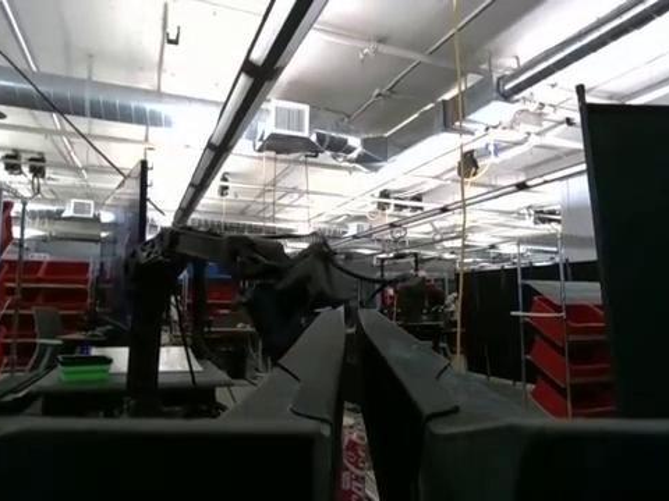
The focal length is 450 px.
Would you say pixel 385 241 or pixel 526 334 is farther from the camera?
pixel 385 241

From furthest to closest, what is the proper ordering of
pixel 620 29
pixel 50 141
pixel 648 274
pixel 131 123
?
pixel 50 141, pixel 131 123, pixel 620 29, pixel 648 274

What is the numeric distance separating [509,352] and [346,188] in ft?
7.265

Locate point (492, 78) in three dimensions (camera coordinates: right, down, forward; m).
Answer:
(1.004, -1.099, 2.933)

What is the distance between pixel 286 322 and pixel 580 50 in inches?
100.67

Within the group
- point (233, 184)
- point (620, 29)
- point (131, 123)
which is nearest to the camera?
point (620, 29)

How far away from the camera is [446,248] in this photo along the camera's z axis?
470.8 centimetres

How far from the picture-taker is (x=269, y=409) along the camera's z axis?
6.0 cm

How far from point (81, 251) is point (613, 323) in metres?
4.091

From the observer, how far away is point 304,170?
4696 mm

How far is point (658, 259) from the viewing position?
778mm

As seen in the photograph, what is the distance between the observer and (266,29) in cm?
176.3

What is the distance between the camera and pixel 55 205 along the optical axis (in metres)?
4.005

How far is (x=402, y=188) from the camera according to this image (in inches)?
187.98

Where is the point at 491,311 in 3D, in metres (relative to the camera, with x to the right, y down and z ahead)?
(1.390, 0.541, 4.099)

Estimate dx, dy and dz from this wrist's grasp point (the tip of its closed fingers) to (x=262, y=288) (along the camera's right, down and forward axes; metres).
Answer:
(-0.090, 0.027, 0.426)

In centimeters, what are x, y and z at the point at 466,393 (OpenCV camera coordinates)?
(1.9, 2.1, 6.6)

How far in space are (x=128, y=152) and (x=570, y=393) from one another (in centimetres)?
393.4

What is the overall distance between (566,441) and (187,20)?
2.955m

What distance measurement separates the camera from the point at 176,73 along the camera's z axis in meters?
2.987

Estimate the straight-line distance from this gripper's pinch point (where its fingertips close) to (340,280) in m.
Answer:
0.405

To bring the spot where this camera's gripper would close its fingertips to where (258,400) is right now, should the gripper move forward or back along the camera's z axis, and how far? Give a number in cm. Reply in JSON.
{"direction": "back", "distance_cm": 4.7}

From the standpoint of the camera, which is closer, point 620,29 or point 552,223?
point 620,29

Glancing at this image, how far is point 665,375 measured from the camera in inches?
29.17

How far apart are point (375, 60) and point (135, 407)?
108.69 inches

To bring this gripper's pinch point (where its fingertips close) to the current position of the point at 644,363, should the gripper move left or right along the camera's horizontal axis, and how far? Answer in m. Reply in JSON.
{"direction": "right", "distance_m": 0.490}

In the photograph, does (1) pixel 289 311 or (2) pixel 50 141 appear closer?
(1) pixel 289 311
